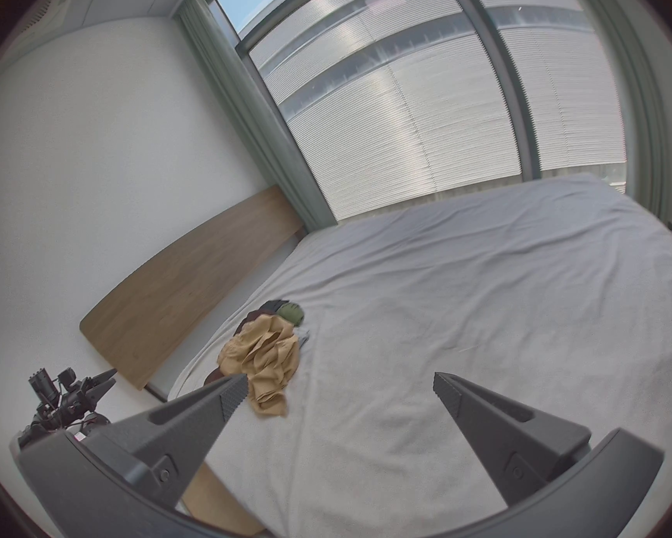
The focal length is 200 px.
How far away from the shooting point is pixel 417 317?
476 millimetres

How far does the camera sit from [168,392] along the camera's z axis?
0.68m

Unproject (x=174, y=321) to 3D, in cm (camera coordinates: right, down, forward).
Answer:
(-76.7, 24.4, 78.1)

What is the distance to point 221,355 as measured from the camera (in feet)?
1.73

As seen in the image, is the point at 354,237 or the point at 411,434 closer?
the point at 411,434

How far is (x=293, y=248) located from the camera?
1.55 meters

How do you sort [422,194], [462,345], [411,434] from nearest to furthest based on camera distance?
[411,434] < [462,345] < [422,194]

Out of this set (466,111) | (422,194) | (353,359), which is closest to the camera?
(353,359)

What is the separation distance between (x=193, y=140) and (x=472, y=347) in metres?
1.68

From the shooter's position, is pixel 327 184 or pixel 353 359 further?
pixel 327 184

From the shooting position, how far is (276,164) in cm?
131.3

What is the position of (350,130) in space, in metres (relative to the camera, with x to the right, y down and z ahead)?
(0.089, -0.886, 1.145)

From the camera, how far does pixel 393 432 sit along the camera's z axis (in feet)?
0.94

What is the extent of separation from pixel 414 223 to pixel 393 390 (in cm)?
79.8

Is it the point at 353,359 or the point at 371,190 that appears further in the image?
the point at 371,190

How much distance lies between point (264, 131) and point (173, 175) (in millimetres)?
654

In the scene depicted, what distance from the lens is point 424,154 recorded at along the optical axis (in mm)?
1062

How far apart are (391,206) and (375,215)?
0.460ft

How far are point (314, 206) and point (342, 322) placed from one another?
41.99 inches

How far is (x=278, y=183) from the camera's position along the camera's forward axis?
142.4cm

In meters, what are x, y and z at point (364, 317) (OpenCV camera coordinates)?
(0.083, 0.139, 0.567)

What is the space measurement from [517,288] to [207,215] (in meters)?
1.43

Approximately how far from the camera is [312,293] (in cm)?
81.3
